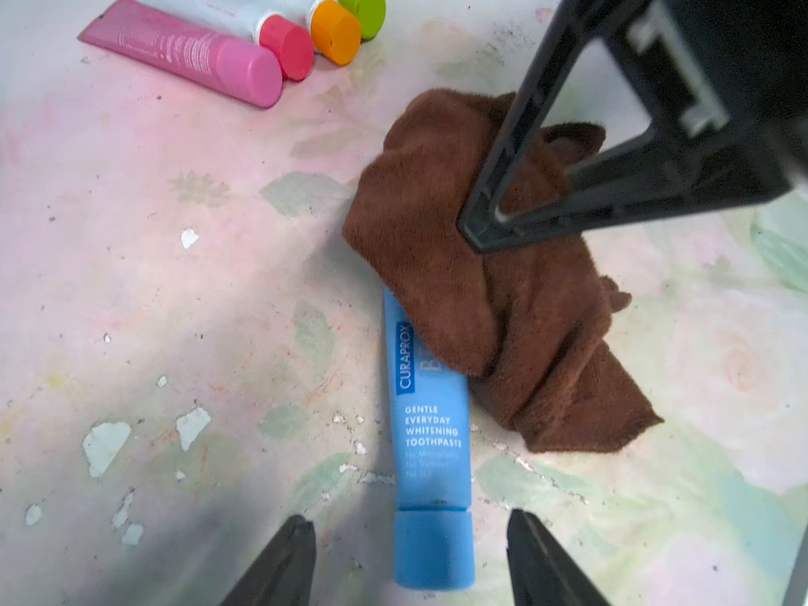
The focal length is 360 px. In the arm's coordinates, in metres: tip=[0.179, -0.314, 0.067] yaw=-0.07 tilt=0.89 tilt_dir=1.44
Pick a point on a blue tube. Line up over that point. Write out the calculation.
Blue tube: at (433, 533)
Spot straight below the gripper: (406, 503)
Offset right in the image ≈ 0.010 m
Offset up in the image ≈ -0.009 m
Image right, in the arm's axes = (cos(yaw), sin(yaw)) = (cos(-0.07), sin(-0.07)) = (0.998, -0.070)
Image up, in the arm's axes = (-sin(yaw), cos(yaw)) = (0.070, 0.998)
Move = offset right · image right + offset up · image up = 0.010 · (0.998, -0.070) + (-0.009) · (0.070, 0.998) = (0.009, -0.010) m
Target = tip + move = (0.179, -0.314) + (0.009, -0.010) = (0.188, -0.324) m
Length of the move = √(0.009² + (-0.010)²) = 0.013 m
Already lined up (within 0.02 m)? 0.013 < 0.02, so yes
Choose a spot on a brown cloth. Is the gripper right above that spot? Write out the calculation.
Brown cloth: at (511, 312)
Spot straight below the gripper: (406, 503)
Offset right in the image ≈ 0.038 m
Offset up in the image ≈ 0.060 m
Image right, in the arm's axes = (cos(yaw), sin(yaw)) = (cos(-0.07), sin(-0.07)) = (0.998, -0.070)
Image up, in the arm's axes = (-sin(yaw), cos(yaw)) = (0.070, 0.998)
Move = offset right · image right + offset up · image up = 0.038 · (0.998, -0.070) + 0.060 · (0.070, 0.998) = (0.042, 0.057) m
Target = tip + move = (0.179, -0.314) + (0.042, 0.057) = (0.221, -0.257) m
Length of the move = √(0.042² + 0.057²) = 0.071 m
Lined up (within 0.02 m)? 0.071 ≥ 0.02, so no
